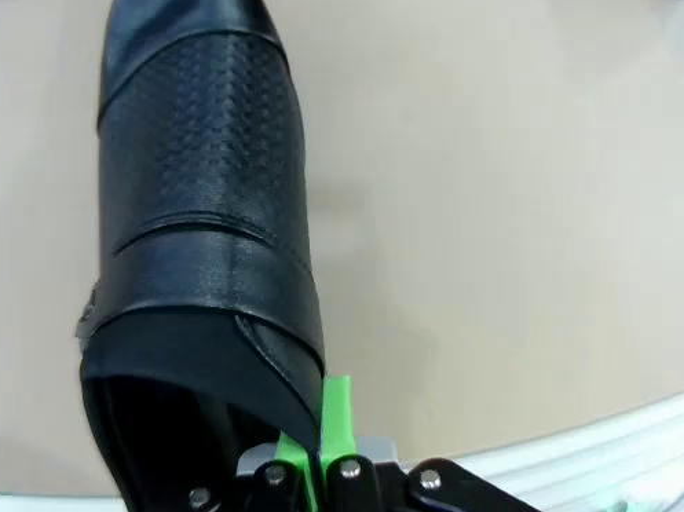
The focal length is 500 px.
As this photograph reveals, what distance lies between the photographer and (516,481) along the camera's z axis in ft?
1.405

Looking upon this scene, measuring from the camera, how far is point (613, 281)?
274 mm

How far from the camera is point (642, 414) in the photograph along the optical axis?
45.5cm

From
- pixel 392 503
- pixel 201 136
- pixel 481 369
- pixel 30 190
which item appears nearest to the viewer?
pixel 392 503

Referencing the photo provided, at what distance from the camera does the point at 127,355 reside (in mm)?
104

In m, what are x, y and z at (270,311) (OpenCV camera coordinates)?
(-0.017, 0.013, 0.118)

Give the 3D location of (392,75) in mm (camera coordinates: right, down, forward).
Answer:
(26, -90, 237)

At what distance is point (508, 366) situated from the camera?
0.264 meters

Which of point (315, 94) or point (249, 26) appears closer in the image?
point (249, 26)

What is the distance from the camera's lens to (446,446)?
0.261 m

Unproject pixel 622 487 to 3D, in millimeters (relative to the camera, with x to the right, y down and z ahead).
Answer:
(320, 257, 459)

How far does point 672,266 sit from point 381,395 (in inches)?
8.43

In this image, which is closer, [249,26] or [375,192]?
[249,26]

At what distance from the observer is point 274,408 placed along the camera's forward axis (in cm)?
11.0

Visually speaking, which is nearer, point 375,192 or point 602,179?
point 375,192

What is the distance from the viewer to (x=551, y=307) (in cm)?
26.6

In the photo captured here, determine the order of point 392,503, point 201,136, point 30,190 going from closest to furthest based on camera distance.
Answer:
1. point 392,503
2. point 201,136
3. point 30,190

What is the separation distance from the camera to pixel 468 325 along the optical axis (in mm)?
256

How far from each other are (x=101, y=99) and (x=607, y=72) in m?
0.276

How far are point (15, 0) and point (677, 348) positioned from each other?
45.9cm

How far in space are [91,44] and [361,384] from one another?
217 mm

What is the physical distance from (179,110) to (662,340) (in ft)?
1.052

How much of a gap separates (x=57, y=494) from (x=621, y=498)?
552 millimetres
